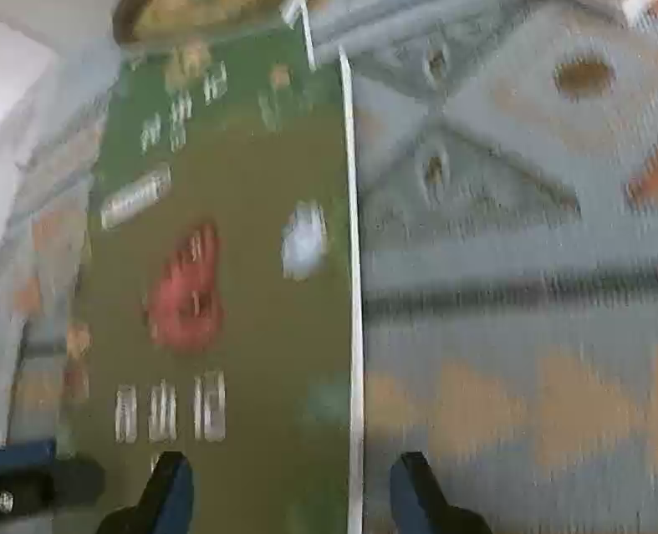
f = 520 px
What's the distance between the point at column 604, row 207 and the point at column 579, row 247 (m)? about 0.013 metres
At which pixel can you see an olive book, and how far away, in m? column 230, row 286, 0.189 metres
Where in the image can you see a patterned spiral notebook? I don't see any patterned spiral notebook in this image.
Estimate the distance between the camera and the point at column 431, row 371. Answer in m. about 0.129 metres
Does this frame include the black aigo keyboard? no
